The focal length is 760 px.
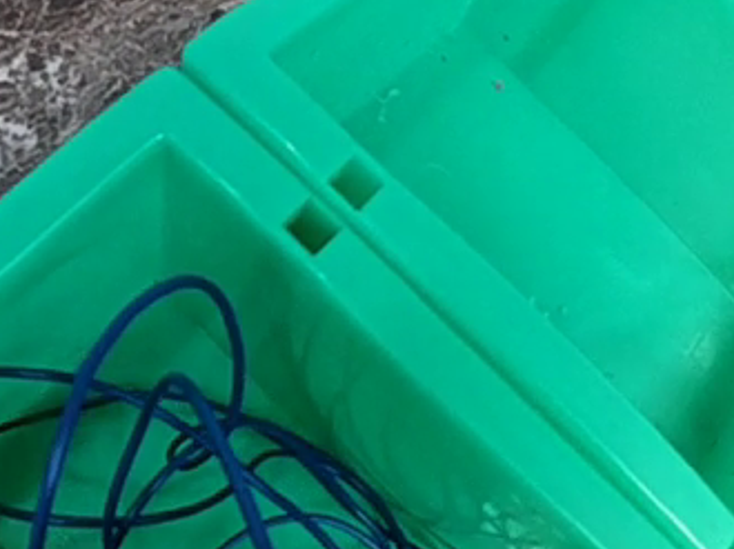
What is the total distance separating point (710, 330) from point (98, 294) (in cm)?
17.7

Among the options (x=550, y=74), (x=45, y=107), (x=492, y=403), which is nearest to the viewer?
(x=492, y=403)

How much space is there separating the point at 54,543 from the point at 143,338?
0.052 metres

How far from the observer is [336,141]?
0.115 m

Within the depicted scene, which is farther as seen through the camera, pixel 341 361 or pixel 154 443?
pixel 154 443

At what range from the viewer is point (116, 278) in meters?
0.130

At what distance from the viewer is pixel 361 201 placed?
11.7 cm

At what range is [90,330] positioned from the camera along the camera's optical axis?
137mm

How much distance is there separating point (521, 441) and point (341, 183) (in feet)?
0.156

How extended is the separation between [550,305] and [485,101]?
63mm

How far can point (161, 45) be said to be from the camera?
0.202 meters

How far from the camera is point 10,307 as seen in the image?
104 mm

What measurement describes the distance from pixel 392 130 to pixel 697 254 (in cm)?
10.2

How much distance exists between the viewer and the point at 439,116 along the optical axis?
21.4 centimetres

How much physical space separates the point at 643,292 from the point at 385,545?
0.347 ft

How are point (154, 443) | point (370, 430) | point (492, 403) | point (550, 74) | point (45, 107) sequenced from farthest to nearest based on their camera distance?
point (550, 74) → point (45, 107) → point (154, 443) → point (370, 430) → point (492, 403)

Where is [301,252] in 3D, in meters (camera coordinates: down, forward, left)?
(-0.003, 0.110, 0.009)

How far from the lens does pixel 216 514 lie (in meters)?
0.166

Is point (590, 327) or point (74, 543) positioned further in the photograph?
point (590, 327)

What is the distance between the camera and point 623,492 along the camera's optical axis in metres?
0.111

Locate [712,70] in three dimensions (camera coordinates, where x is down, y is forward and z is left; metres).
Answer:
(-0.051, 0.175, -0.088)

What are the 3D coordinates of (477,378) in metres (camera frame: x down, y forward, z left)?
(0.015, 0.111, -0.016)
